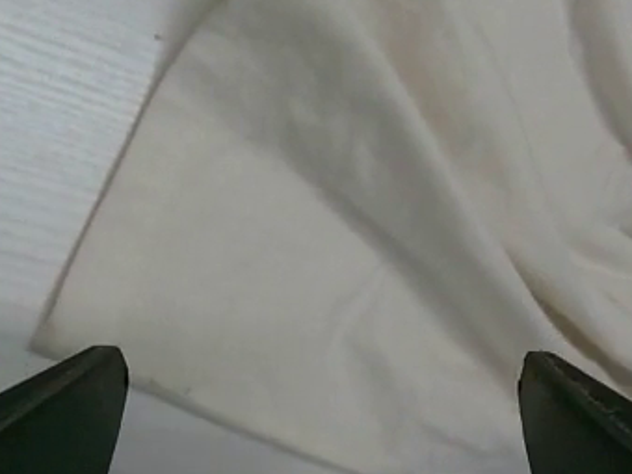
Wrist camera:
Sideways direction for the white shirt located at (471, 166) to reach alignment with the gripper, in image terms: left.
To line up with the gripper, the white t-shirt located at (434, 203) must be moved to the left in this image.
